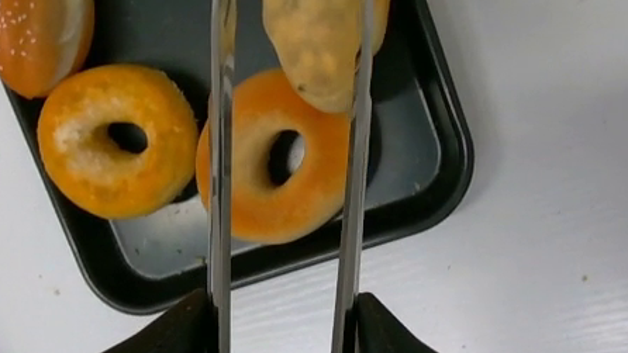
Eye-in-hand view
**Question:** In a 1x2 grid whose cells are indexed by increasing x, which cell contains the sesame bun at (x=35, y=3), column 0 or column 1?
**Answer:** Column 0.

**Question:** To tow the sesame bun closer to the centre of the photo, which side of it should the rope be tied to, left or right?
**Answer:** Right.

